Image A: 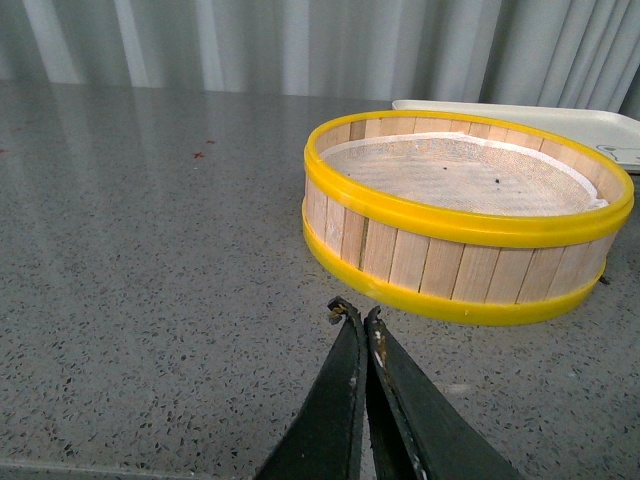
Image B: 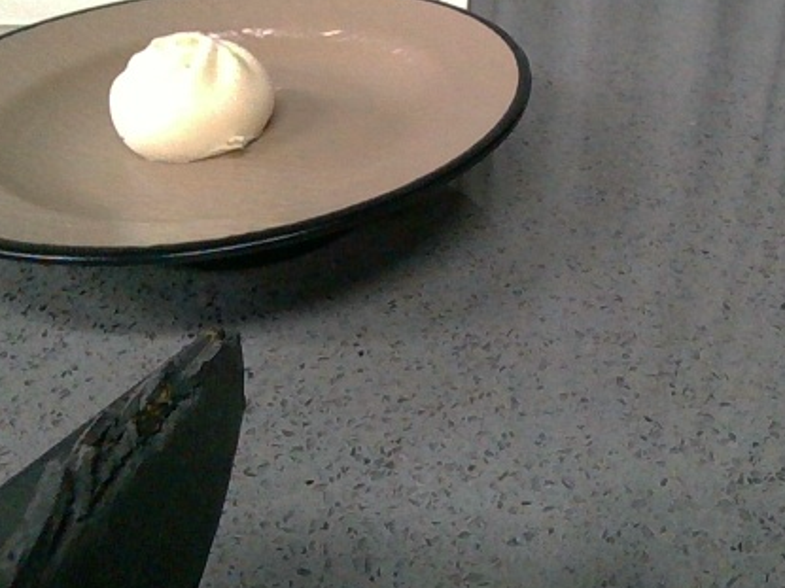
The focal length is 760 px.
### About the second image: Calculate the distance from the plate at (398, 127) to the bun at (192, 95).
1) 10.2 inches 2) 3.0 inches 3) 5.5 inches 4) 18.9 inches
2) 3.0 inches

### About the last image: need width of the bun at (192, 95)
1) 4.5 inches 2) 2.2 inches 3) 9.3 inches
2) 2.2 inches

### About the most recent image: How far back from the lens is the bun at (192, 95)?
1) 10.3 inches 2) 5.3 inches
1) 10.3 inches

